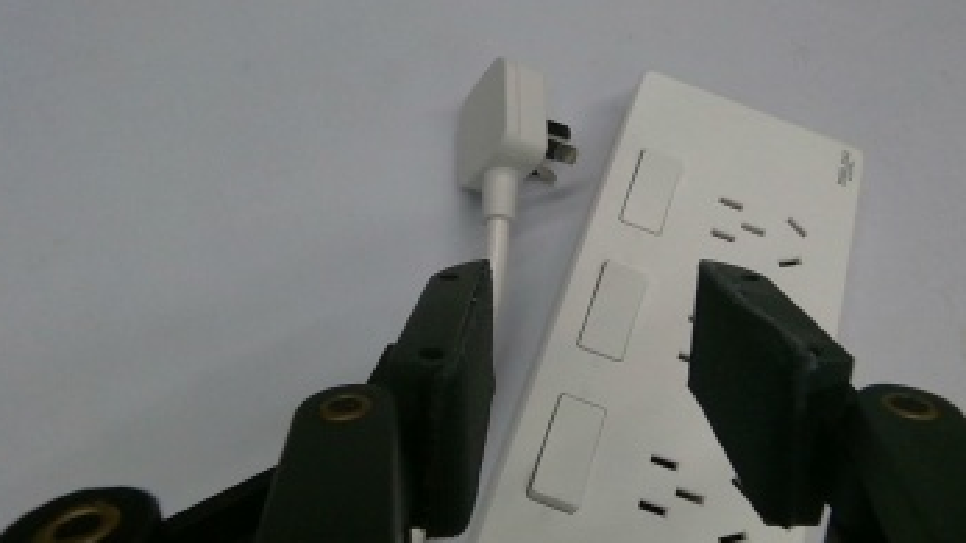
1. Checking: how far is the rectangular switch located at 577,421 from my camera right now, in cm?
around 16.4 centimetres
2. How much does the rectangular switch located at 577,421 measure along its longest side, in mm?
around 28 millimetres
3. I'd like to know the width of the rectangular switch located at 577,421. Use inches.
around 0.5 inches
